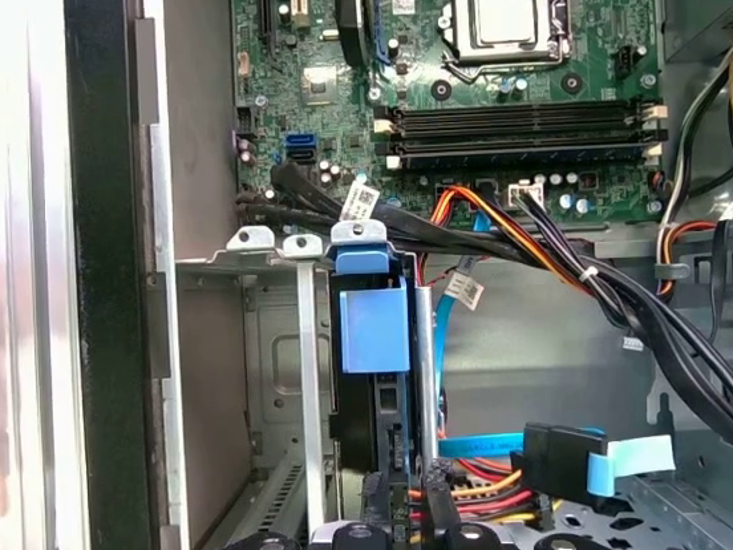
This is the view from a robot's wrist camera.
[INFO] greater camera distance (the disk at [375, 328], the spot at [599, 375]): The spot at [599, 375].
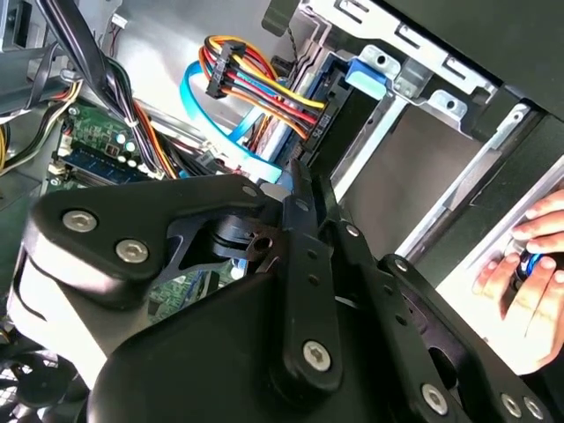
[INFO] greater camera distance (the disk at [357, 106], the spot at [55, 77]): The spot at [55, 77].
